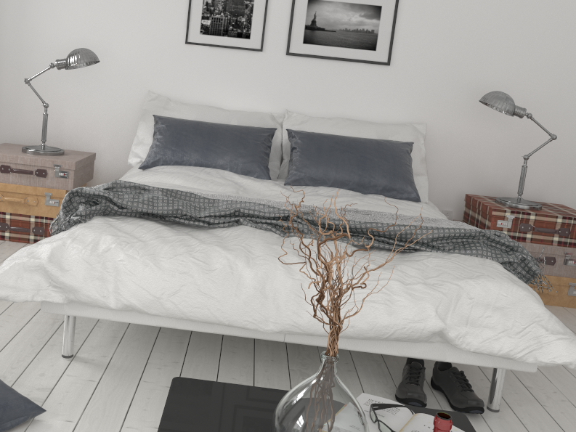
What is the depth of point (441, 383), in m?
2.449
